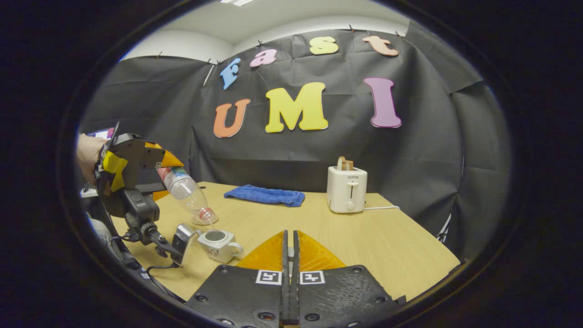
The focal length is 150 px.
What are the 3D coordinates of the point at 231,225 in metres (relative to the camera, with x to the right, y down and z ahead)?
(-0.181, 0.192, 0.367)

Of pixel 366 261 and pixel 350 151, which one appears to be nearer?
pixel 366 261

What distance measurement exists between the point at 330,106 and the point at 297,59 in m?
0.486

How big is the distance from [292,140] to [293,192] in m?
0.292

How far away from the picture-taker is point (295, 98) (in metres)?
0.707

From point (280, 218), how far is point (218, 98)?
43.98 inches

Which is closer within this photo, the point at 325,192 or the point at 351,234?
the point at 351,234

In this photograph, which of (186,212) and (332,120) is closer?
(186,212)

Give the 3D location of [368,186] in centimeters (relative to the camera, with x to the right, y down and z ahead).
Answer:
(37.4, 10.3, 64.2)

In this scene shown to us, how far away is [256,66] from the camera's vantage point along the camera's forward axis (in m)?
0.810

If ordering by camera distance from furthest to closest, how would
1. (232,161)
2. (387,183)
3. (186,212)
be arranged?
(232,161) → (387,183) → (186,212)

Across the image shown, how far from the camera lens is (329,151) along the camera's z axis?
2.171 feet

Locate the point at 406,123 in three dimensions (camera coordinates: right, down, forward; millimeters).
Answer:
(518, -230, 480)

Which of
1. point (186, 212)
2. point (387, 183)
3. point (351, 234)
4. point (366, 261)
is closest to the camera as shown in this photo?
point (366, 261)

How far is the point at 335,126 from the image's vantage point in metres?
0.635

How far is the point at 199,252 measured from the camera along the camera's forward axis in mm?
211

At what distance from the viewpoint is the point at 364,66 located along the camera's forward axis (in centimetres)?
52.6

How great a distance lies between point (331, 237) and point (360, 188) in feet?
0.683

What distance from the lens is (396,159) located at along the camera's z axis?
1.773 feet

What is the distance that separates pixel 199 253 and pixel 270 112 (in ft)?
2.642

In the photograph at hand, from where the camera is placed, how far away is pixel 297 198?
0.612m

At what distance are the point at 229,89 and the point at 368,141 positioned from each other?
105.0 cm

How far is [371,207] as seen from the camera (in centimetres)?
49.0
